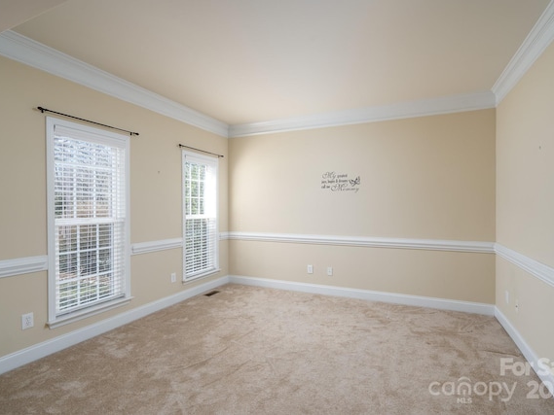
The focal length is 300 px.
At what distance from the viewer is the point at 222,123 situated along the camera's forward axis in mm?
5227

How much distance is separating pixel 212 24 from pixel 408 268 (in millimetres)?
3726

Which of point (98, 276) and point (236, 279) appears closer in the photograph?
point (98, 276)

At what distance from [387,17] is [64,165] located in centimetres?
319

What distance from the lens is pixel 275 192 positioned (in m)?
5.09

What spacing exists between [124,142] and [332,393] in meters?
3.37

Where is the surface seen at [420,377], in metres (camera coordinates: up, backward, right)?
(-1.38, -2.38, 1.16)

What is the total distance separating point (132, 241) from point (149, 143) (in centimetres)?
126

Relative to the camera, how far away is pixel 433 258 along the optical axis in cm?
400

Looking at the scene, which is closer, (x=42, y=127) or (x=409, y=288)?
(x=42, y=127)

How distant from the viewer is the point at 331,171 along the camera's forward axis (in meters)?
4.64

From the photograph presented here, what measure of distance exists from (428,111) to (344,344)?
3189mm

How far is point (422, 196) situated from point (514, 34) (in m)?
2.09

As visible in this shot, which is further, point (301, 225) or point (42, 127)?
point (301, 225)

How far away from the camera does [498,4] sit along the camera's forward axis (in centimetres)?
206

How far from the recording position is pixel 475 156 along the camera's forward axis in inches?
148

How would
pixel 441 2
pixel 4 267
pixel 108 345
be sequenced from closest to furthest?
pixel 441 2 < pixel 4 267 < pixel 108 345

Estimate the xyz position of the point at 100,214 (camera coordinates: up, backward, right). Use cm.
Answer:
(-7, -338, -193)

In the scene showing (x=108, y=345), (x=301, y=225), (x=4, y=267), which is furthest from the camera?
(x=301, y=225)

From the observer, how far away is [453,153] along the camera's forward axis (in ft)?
12.7

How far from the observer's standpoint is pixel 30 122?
2.76m

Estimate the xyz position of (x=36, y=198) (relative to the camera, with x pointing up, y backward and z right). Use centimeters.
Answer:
(8, -280, -216)

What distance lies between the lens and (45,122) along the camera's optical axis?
113 inches
